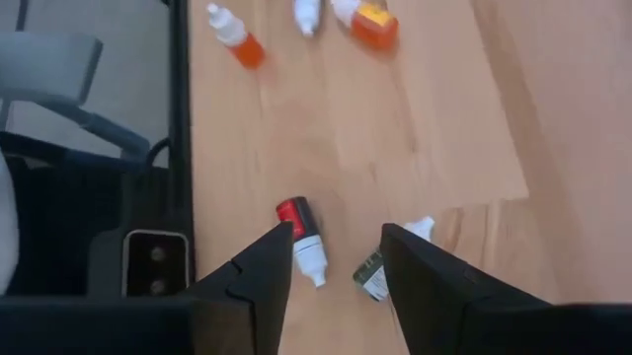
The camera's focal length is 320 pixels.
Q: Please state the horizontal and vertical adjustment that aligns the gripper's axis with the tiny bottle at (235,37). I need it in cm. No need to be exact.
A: left by 6; up by 7
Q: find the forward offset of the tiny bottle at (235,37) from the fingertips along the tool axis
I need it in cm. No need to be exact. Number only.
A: 12
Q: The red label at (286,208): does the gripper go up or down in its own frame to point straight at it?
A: down
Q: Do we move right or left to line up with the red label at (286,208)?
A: left
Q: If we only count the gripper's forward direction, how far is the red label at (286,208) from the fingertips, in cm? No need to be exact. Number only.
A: 6
